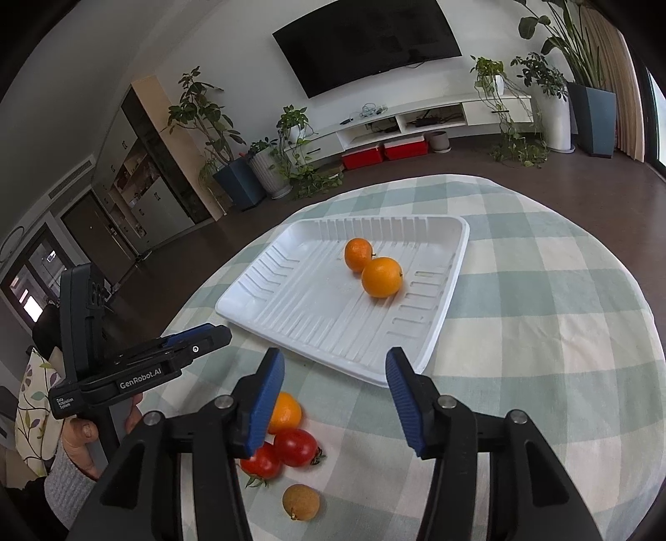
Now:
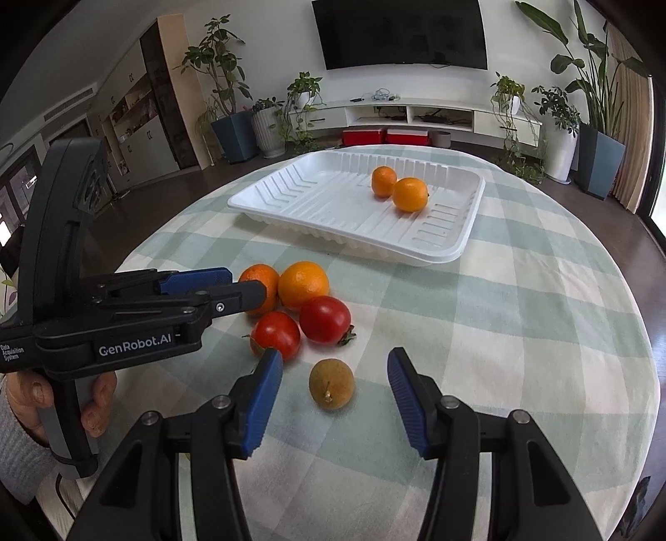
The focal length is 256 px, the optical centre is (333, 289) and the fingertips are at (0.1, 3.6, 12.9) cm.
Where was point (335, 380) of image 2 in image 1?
[297, 507]
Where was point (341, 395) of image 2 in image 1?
[305, 515]
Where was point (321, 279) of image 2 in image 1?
[292, 408]
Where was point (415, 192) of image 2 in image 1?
[386, 276]
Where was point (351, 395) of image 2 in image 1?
[316, 512]
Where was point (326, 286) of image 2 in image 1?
[296, 414]
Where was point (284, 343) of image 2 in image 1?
[265, 467]
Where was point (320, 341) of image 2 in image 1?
[294, 464]
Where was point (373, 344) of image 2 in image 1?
[340, 465]
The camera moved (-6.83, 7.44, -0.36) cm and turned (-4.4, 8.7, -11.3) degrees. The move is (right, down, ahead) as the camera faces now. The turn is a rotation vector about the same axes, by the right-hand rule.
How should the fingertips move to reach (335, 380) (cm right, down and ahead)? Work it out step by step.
Same point in image 1: (297, 507)
Lens distortion: too large to triangulate
Estimated depth ≈ 12.5 cm
Right of the camera ≈ 0.1 cm
Down from the camera ≈ 4.7 cm
From the fingertips = (right, down, depth) - fingertips = (0.1, 4.7, 12.5) - (0.1, 3.6, 12.9) = (0.0, 1.1, -0.4) cm
Between the fingers? yes
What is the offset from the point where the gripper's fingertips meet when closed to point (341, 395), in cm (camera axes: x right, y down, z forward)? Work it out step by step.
Same point in image 1: (305, 515)
Lens distortion: too large to triangulate
Estimated depth ≈ 12.4 cm
Right of the camera ≈ 0.4 cm
Down from the camera ≈ 5.5 cm
From the fingertips = (right, down, depth) - fingertips = (0.4, 5.5, 12.4) - (0.1, 3.6, 12.9) = (0.3, 1.9, -0.5) cm
Between the fingers? maybe
